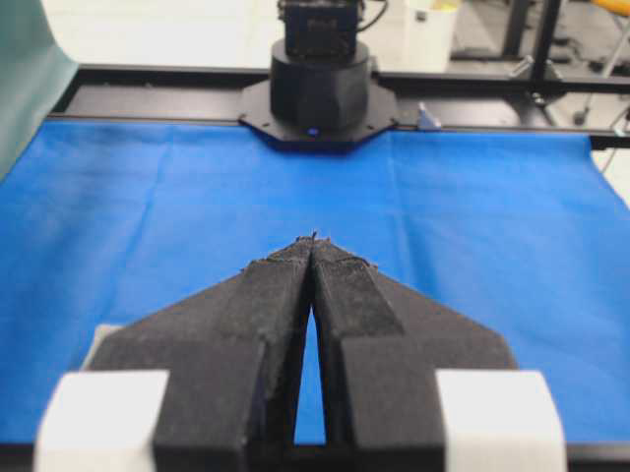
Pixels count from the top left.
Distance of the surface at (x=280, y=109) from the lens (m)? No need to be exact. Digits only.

0.81

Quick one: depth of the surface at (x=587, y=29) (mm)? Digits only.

3522

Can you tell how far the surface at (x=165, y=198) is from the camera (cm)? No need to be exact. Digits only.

69

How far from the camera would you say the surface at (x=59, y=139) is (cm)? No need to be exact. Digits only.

80

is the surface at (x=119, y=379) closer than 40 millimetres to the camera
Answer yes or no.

no

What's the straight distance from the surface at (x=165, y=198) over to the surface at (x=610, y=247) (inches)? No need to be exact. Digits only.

18

